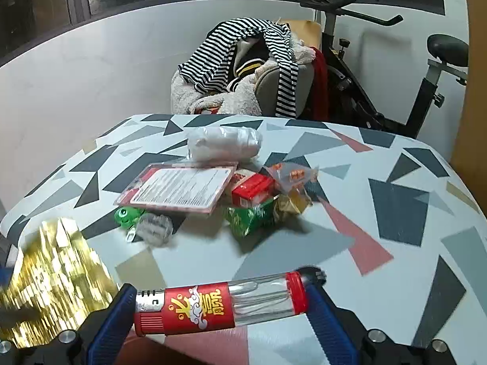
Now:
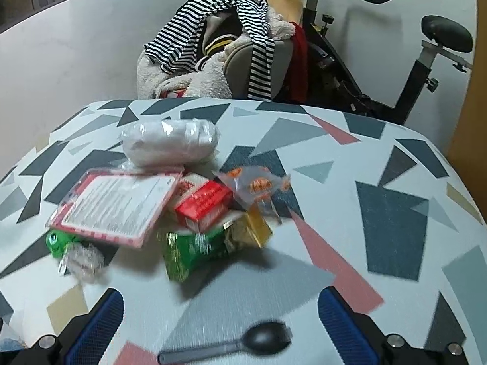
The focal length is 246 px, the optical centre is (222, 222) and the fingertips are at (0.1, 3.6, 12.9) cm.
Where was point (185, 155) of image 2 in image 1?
[237, 153]
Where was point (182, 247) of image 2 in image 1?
[242, 214]
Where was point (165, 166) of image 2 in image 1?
[222, 161]
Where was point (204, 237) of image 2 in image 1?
[259, 205]
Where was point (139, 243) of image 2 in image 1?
[208, 210]
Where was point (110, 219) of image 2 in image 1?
[179, 196]
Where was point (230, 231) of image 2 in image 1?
[277, 203]
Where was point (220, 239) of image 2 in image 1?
[270, 209]
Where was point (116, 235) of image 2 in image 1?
[187, 206]
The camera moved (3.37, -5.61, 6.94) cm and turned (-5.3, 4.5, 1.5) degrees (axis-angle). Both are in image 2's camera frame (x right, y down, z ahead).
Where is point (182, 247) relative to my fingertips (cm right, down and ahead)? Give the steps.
Same point in image 1: (242, 214)
Lens distortion: small
With the camera's turn undone = (242, 214) rotated by (5.3, -4.5, -1.5) degrees = (222, 191)
Disparity in y = 191 − 247 = -56 px
Pixels from centre = 191 − 222 = -31 px
Depth = (focal length × move down − pixels from centre × move ahead) ÷ disparity = (246 × (-5.61) − (-31) × 6.94) ÷ (-56) = (-1380.06 − (-215.14)) ÷ (-56) = -1164.92 ÷ (-56) = 20.8 cm
Right of the camera = (x − centre x) × depth ÷ focal length = (182 − 222) × 20.8 ÷ 246 = -3.4 cm
Down from the camera = (y − centre y) × depth ÷ focal length = (247 − 222) × 20.8 ÷ 246 = 2.1 cm
From the fingertips = (right, down, depth) − fingertips = (-3.4, 2.1, 20.8) − (0.1, 3.6, 12.9) = (-3.5, -1.5, 7.9) cm
If I closed now, would that point be between the fingertips? no
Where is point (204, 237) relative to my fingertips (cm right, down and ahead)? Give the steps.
Same point in image 1: (259, 205)
Lens distortion: small
With the camera's turn undone = (259, 205) rotated by (5.3, -4.5, -1.5) degrees = (239, 181)
Disparity in y = 181 − 237 = -56 px
Pixels from centre = 181 − 222 = -41 px
Depth = (focal length × move down − pixels from centre × move ahead) ÷ disparity = (246 × (-5.61) − (-41) × 6.94) ÷ (-56) = (-1380.06 − (-284.54)) ÷ (-56) = -1095.52 ÷ (-56) = 19.6 cm
Right of the camera = (x − centre x) × depth ÷ focal length = (204 − 222) × 19.6 ÷ 246 = -1.4 cm
Down from the camera = (y − centre y) × depth ÷ focal length = (237 − 222) × 19.6 ÷ 246 = 1.2 cm
From the fingertips = (right, down, depth) − fingertips = (-1.4, 1.2, 19.6) − (0.1, 3.6, 12.9) = (-1.5, -2.4, 6.7) cm
If I closed now, would that point be between the fingertips? no
